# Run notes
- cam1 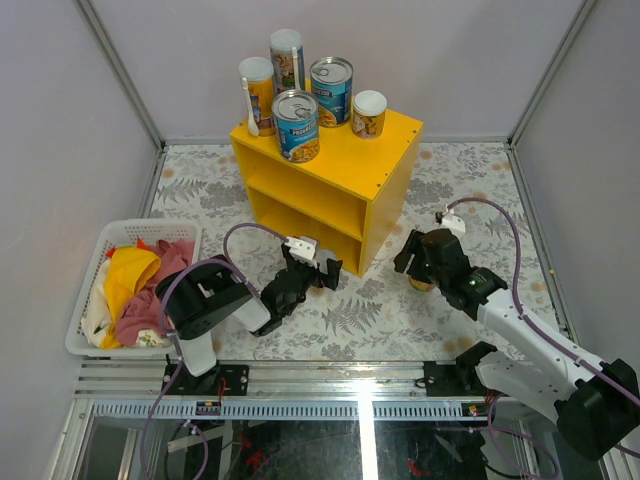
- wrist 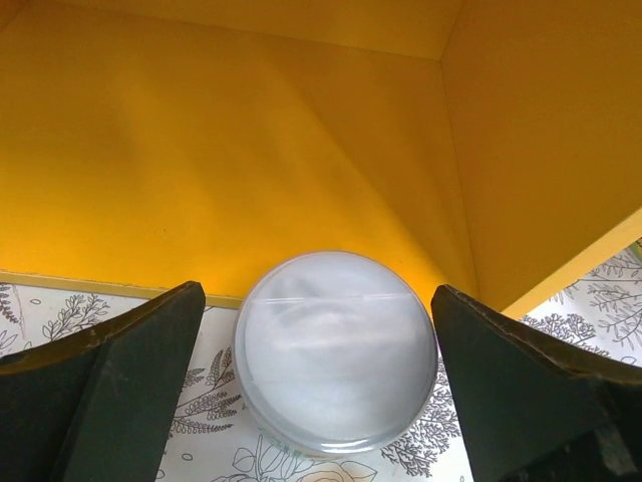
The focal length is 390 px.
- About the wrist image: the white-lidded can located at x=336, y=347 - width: 7 cm
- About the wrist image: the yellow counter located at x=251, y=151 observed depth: 24 cm
